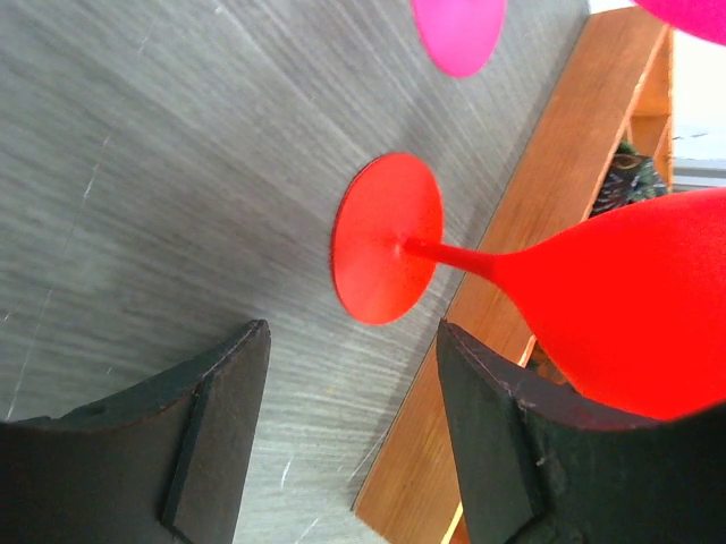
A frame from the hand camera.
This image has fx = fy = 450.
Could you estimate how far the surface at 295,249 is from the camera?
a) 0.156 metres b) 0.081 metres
a
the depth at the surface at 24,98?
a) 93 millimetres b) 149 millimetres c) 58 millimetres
a
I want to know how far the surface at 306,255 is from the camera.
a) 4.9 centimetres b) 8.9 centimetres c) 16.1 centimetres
c
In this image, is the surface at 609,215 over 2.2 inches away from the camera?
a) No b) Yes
b
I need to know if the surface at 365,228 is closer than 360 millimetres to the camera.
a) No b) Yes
b
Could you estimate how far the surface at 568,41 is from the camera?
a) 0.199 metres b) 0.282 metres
b
